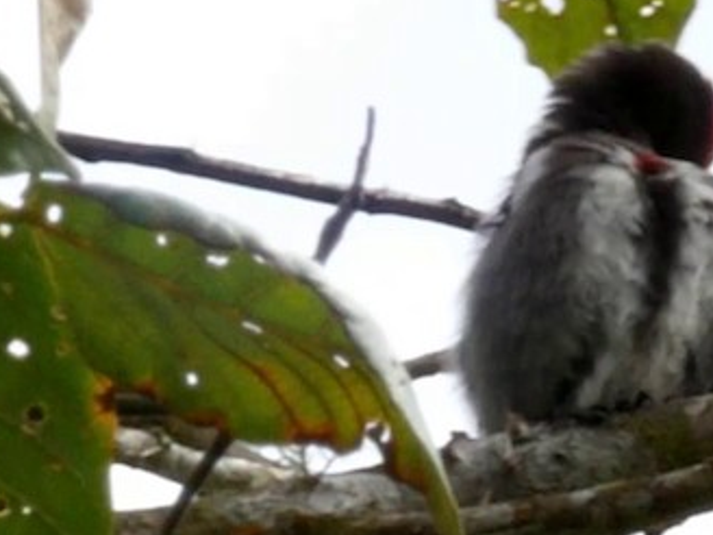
Q: Report the depth value at the tree branch located at (x=264, y=179).
A: 30.3 inches or so.
Q: Under 60 inches from the camera, the spot at (x=488, y=370)?
A: yes
Q: How far is it from the spot at (x=318, y=420) over to the tree branch located at (x=264, y=179)?
A: Close to 10.2 inches.
Q: closest to cam between the spot at (x=324, y=344) and the spot at (x=522, y=209)?
A: Pretty sure it's the spot at (x=324, y=344).
Q: distance from the spot at (x=324, y=344) to the spot at (x=522, y=209)?
A: About 19.2 inches, straight-line.
Q: What is the distance between the camera and the spot at (x=318, y=420)?
A: It's roughly 20.3 inches from the lens.
